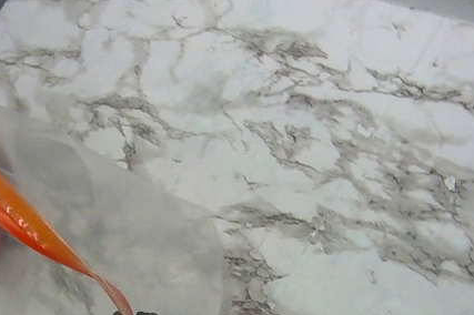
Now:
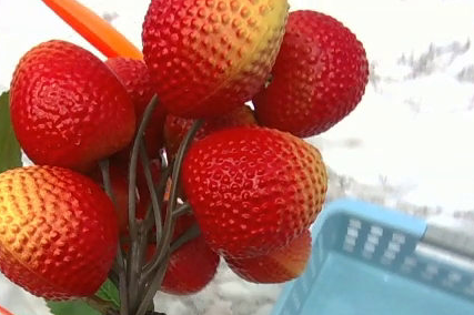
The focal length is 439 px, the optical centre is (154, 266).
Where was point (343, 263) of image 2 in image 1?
out of view
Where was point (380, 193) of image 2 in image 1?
out of view
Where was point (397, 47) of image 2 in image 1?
out of view
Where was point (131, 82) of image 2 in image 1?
out of view
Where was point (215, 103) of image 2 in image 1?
out of view
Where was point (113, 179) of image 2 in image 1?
out of view
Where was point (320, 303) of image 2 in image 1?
out of view
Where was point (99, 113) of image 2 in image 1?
out of view
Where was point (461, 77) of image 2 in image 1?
out of view
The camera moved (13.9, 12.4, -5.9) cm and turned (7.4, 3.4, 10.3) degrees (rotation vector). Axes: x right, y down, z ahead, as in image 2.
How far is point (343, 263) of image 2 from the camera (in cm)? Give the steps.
In image 1: out of view, so can't triangulate
Depth by eye ~ 36.8 cm
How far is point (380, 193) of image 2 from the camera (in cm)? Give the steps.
In image 1: out of view, so can't triangulate
Depth by eye ~ 37.5 cm
